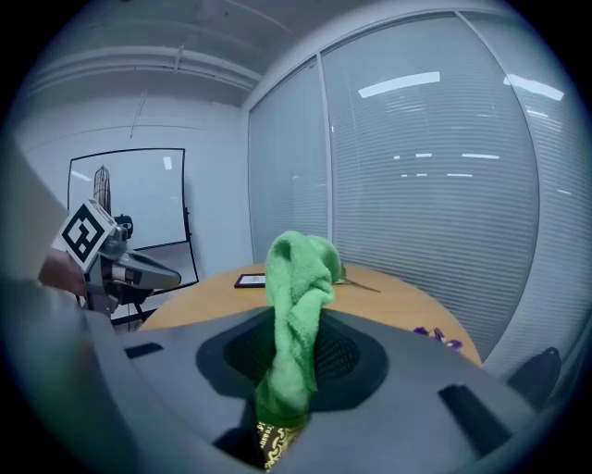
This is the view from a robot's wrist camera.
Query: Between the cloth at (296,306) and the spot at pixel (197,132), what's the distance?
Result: 198 cm.
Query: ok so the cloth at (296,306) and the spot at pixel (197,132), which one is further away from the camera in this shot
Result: The spot at pixel (197,132).
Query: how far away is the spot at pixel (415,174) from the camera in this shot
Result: 49 cm.
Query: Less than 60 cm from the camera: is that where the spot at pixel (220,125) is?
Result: No.
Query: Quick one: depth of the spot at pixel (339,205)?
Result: 80 cm.
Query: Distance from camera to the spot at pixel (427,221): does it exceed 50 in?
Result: No.
